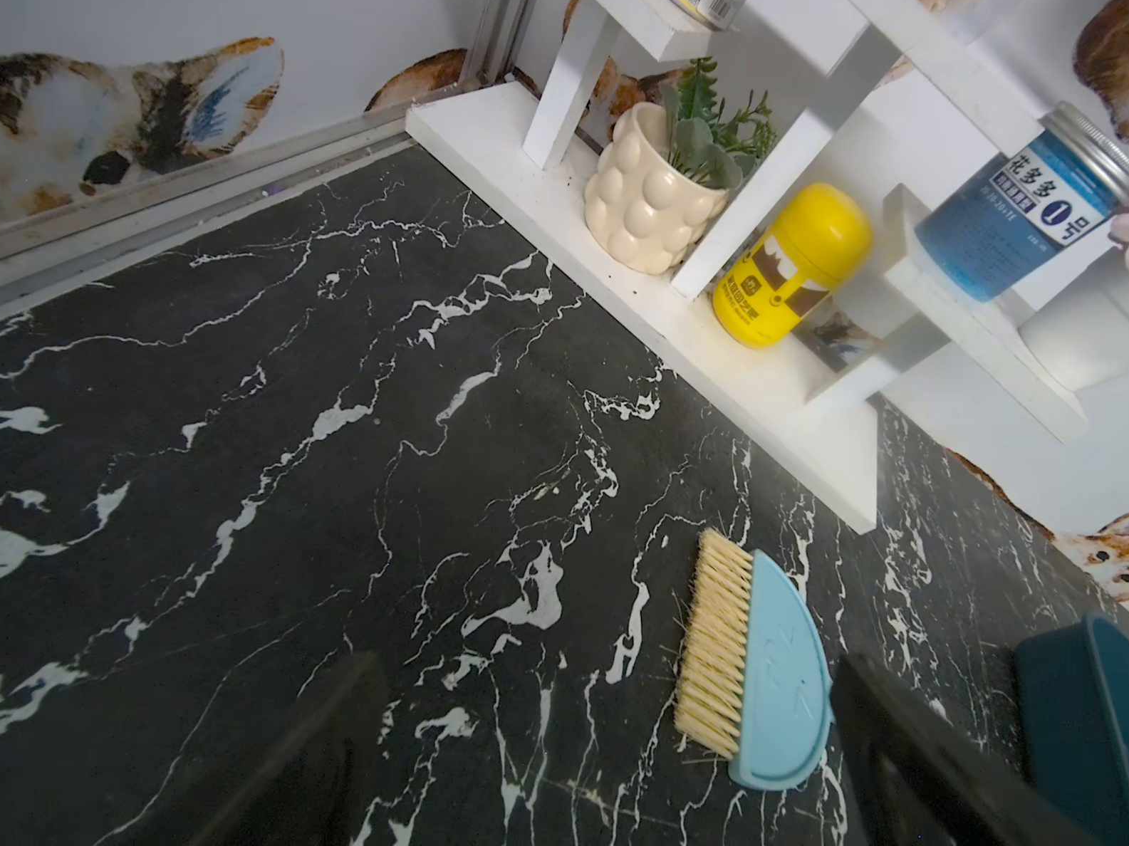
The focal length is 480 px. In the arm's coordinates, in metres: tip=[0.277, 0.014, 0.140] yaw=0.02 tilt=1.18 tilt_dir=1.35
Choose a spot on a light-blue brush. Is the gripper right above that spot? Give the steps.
Light-blue brush: at (757, 672)
Spot straight below the gripper: (440, 739)
Gap right in the image ≈ 0.167 m
Gap up in the image ≈ 0.034 m
Image right, in the arm's axes = (cos(yaw), sin(yaw)) = (cos(0.02), sin(0.02)) = (1.000, 0.020)
Image up, in the arm's axes = (-sin(yaw), cos(yaw)) = (-0.020, 1.000)
Move = gap right × image right + gap up × image up = 0.167 × (1.000, 0.020) + 0.034 × (-0.020, 1.000) = (0.166, 0.037) m
New position = tip + move = (0.277, 0.014) + (0.166, 0.037) = (0.443, 0.051) m
Distance to move = √(0.166² + 0.037²) = 0.170 m
Lined up (within 0.02 m)? 0.170 ≥ 0.02, so no
